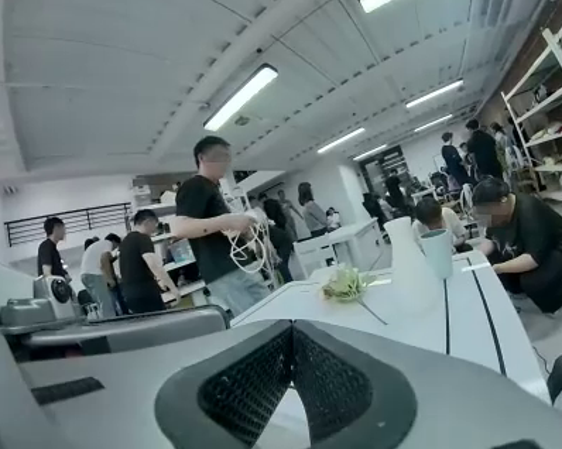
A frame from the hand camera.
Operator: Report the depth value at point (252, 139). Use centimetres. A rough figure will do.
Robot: 407 cm
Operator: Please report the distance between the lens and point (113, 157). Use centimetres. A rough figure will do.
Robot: 281 cm
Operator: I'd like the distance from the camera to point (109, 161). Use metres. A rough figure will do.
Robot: 2.85 m
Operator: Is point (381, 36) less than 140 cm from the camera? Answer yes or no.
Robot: no
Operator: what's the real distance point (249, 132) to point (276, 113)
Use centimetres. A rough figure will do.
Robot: 64 cm
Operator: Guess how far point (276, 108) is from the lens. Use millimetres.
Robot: 3197 mm
